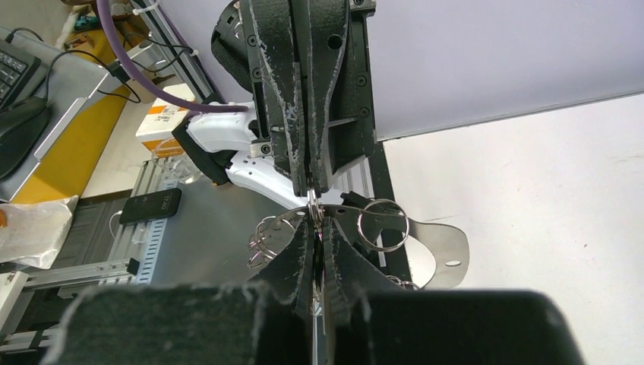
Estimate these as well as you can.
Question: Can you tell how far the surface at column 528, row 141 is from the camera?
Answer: 0.64 m

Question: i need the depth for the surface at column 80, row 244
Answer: 1.81 m

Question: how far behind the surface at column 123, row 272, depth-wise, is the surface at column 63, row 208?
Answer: 1.30 m

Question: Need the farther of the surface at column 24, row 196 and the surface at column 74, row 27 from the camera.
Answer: the surface at column 74, row 27

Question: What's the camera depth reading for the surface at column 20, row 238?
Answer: 1.90 m

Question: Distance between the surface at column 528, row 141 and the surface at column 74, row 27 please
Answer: 3.12 m

